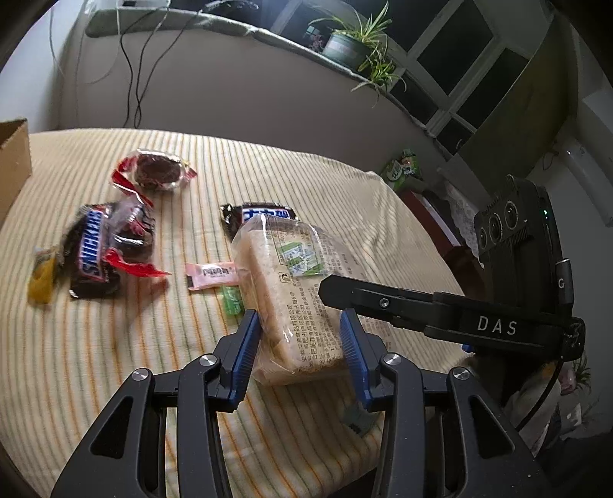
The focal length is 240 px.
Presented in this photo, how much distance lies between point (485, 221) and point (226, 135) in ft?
2.085

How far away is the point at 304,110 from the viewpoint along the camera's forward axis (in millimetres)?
595

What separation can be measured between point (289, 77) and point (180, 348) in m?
0.645

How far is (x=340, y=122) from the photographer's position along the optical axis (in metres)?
0.665

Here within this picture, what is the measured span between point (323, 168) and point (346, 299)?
0.319 metres

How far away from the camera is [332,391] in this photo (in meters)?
0.152

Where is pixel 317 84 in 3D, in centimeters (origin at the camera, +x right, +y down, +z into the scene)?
(4.5, -47.6, 53.6)

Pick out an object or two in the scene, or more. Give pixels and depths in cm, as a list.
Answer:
- pink candy (211,274): 16.5 cm
- striped cloth (115,364): 9.3 cm

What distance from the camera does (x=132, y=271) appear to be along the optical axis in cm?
11.4

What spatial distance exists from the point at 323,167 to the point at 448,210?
1.021 meters

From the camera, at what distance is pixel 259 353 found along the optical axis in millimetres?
115

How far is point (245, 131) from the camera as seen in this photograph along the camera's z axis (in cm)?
58.8

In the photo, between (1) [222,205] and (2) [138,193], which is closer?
(2) [138,193]

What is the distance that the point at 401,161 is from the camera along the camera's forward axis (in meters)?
0.860

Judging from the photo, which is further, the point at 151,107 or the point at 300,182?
the point at 151,107

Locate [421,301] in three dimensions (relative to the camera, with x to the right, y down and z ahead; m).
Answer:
(0.053, 0.021, 0.093)

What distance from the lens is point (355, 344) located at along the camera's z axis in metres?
0.088

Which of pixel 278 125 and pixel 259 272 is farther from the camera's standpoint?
pixel 278 125
